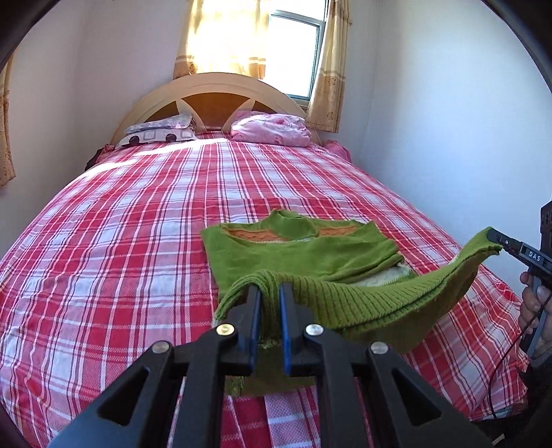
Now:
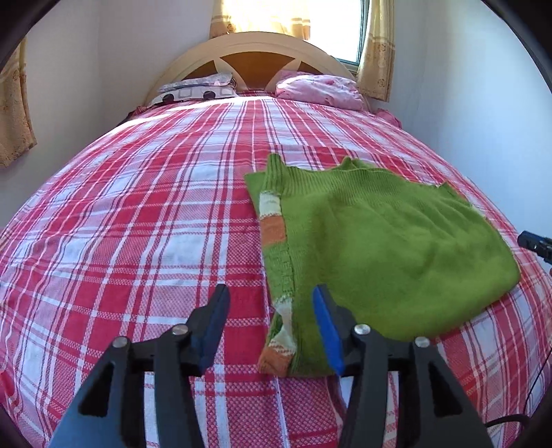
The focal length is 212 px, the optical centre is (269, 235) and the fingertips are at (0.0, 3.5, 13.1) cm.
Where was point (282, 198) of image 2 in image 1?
[222, 250]
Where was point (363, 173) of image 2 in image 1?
[286, 222]
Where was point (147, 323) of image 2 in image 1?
[146, 329]
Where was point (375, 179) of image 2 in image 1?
[294, 226]
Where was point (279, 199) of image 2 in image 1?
[219, 251]
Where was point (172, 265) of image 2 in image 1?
[157, 295]
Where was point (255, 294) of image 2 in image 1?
[206, 309]
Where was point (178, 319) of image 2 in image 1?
[164, 325]
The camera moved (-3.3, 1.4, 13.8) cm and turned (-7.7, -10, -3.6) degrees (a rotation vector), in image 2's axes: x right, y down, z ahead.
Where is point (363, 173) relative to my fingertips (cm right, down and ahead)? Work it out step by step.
In image 1: (286, 222)
Lens distortion: too large to triangulate
Estimated depth ~ 30.6 cm
Right of the camera ~ 15.1 cm
Down from the camera ~ -10.1 cm
Offset = (right, down, depth) - fingertips = (15.1, -10.1, 30.6) - (0.0, 3.5, 13.1) = (15.1, -13.6, 17.5) cm
Between the fingers? no
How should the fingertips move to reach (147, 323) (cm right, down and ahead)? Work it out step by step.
In image 1: (146, 329)
Lens distortion: too large to triangulate
Estimated depth ~ 14.2 cm
Right of the camera ~ -10.0 cm
Down from the camera ~ 7.2 cm
Offset = (right, down, depth) - fingertips = (-10.0, 7.2, 14.2) - (0.0, 3.5, 13.1) = (-10.0, 3.7, 1.1) cm
Between the fingers? no
